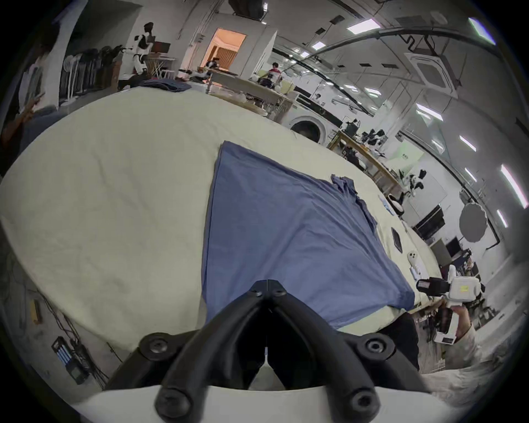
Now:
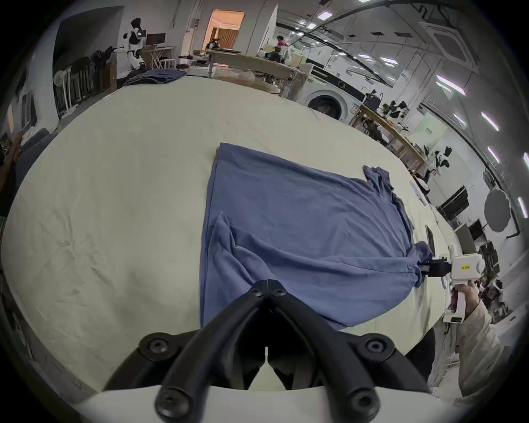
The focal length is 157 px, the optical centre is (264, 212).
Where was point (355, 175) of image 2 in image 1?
[322, 178]
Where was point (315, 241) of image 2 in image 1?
[289, 210]
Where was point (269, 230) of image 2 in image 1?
[257, 196]
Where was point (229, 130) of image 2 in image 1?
[229, 136]
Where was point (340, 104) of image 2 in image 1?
[319, 130]
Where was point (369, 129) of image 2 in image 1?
[347, 156]
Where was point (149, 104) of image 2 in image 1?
[165, 105]
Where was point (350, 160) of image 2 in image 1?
[321, 170]
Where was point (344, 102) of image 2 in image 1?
[324, 127]
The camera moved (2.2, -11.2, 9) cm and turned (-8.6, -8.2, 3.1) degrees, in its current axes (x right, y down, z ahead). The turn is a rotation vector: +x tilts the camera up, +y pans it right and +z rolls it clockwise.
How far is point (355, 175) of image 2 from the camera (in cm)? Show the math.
Match in image 1: (322, 178)
Lens distortion: too large to triangulate
Estimated depth ≈ 45.0 cm
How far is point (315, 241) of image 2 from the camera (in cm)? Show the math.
Match in image 1: (289, 210)
Lens distortion: small
Corrected for the turn = (289, 210) rotated by (8.6, 8.2, -3.1) degrees = (312, 184)
Parallax in y = 184 - 241 = -57 px
Pixels from centre = 184 - 212 = -28 px
Depth = (focal length × move down - pixels from centre × move ahead) / parallax = (157 × (-11.2) - (-28) × 9) / (-57) = (-1758.4 - (-252)) / (-57) = -1506.4 / (-57) = 26.4 cm
